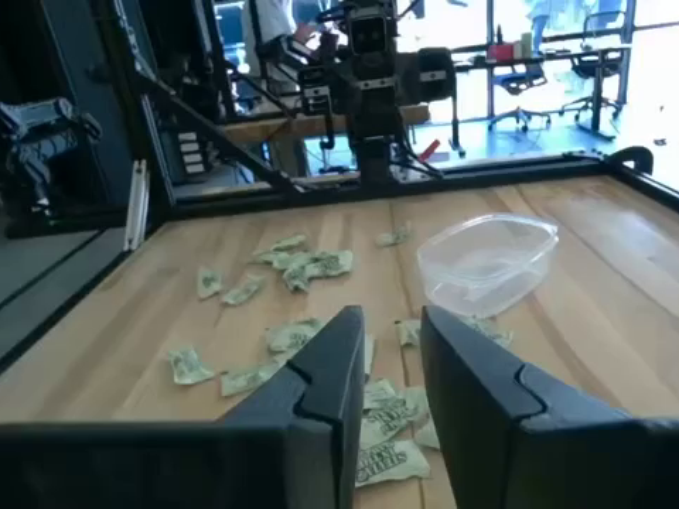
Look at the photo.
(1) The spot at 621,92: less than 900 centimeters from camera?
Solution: yes
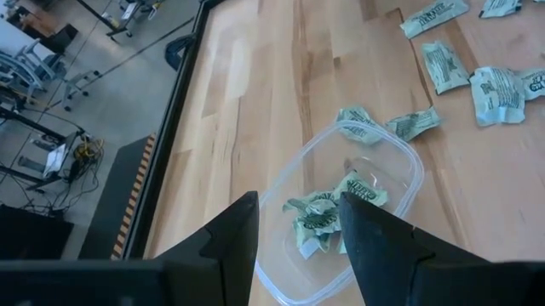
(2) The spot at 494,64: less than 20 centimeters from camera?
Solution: no
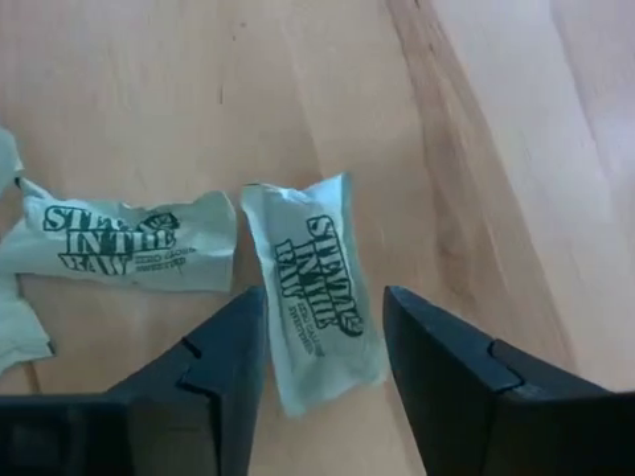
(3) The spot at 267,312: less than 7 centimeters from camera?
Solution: no
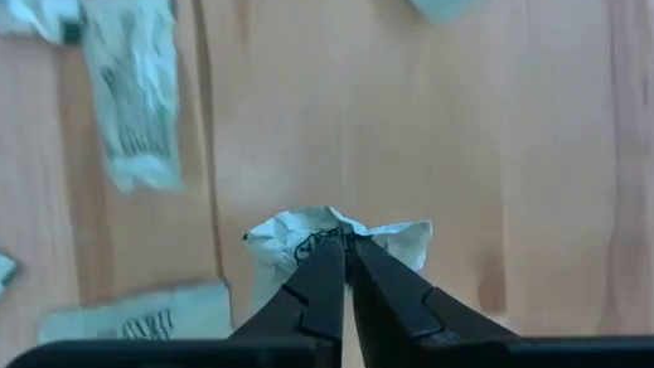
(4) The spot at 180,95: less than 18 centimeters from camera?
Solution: yes
